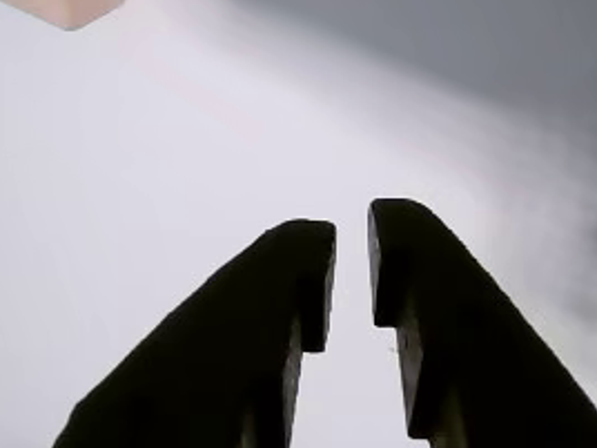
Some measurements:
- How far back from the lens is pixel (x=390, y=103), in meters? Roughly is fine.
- 0.17 meters
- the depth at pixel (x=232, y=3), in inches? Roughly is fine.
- 7 inches
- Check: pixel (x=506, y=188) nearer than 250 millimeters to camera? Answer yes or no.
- yes
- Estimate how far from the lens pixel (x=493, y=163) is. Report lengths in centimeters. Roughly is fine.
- 17 centimeters
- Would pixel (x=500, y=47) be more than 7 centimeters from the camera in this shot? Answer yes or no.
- yes
